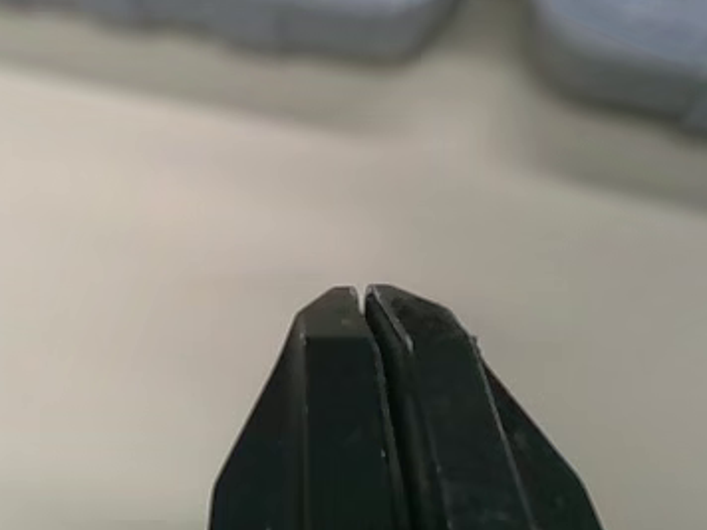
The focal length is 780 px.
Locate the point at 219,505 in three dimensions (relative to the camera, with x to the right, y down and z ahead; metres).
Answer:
(-0.011, 0.019, 0.063)

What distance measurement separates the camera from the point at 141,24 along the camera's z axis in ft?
0.409

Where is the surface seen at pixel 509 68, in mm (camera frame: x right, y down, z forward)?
(24, -30, 119)

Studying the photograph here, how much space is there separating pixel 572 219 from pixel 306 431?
6.1cm

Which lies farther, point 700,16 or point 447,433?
point 700,16

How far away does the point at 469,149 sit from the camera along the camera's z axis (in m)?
0.116

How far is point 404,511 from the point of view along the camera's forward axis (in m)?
0.062

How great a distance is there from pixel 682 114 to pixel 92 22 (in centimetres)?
9.2

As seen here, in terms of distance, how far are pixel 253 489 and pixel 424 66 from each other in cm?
7.6

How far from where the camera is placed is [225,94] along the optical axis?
12.0 centimetres

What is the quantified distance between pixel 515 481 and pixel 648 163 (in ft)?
0.218

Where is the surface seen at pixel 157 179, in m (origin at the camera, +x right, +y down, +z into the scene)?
(-0.029, -0.013, 0.116)

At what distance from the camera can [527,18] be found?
4.77 inches

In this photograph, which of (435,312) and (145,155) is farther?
(145,155)

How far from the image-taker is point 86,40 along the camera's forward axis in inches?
4.88

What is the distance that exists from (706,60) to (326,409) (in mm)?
73

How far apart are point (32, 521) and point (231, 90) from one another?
0.221ft

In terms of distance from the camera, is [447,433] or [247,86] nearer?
[447,433]

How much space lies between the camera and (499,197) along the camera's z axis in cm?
11.3

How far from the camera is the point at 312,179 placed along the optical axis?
0.377 ft

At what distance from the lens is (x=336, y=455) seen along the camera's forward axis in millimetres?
64
